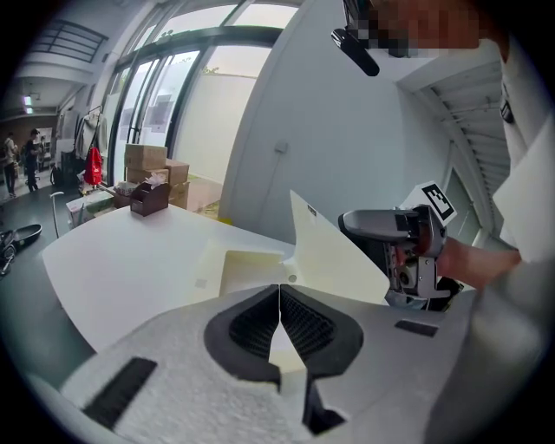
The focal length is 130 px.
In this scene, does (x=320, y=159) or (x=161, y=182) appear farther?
(x=320, y=159)

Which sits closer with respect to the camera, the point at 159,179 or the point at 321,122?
the point at 159,179

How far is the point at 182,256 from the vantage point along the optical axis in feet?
1.080

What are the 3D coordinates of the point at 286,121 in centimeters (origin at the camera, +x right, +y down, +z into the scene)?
(6.4, -75.7, 85.9)

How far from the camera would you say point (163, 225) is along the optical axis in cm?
40.4

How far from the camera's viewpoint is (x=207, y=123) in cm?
113.5

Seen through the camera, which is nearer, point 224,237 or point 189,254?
point 189,254

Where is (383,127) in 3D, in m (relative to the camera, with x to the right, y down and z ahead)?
(0.913, -0.807, 0.805)

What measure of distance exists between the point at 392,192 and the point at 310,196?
0.814 meters

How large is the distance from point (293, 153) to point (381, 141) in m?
0.789

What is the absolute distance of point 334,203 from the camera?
1055mm

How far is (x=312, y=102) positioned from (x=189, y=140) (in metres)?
1.353

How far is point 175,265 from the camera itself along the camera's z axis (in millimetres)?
290

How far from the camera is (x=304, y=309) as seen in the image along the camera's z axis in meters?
0.074

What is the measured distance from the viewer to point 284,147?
92.7cm

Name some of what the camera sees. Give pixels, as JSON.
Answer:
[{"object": "lid", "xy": [334, 256]}, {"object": "small brown box", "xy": [147, 195]}]

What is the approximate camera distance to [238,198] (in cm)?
107.4

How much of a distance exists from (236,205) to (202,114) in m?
1.157
